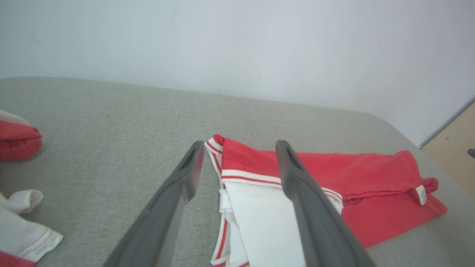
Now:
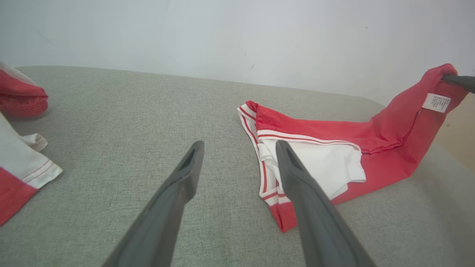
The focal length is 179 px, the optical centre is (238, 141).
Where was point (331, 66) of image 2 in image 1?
[340, 79]
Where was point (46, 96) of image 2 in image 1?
[39, 136]
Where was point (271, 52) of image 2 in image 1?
[280, 64]
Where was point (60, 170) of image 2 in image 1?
[60, 237]
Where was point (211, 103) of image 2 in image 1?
[221, 132]
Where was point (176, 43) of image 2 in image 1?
[181, 52]
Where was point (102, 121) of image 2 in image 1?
[103, 162]
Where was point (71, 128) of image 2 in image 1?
[69, 174]
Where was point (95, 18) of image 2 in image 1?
[92, 23]
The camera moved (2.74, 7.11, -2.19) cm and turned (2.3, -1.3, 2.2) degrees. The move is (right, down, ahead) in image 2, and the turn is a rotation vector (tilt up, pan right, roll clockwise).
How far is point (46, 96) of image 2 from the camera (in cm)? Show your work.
Match in image 1: (39, 136)
Lens distortion: too large to triangulate
Depth ≈ 22.2 cm
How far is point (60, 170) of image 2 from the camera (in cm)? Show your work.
Match in image 1: (60, 237)
Lens distortion: too large to triangulate
Depth ≈ 17.7 cm
